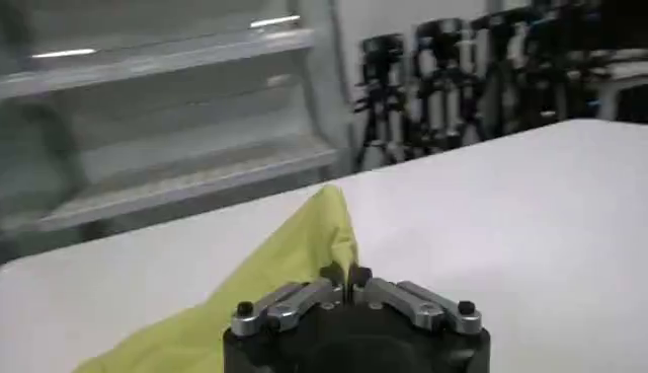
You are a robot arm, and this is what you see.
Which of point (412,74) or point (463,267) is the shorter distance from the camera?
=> Point (463,267)
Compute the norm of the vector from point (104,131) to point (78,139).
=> Approximately 0.3ft
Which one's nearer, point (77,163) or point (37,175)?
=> Point (37,175)
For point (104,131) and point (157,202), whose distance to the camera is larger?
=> Point (104,131)
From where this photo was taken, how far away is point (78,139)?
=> Approximately 4.0ft
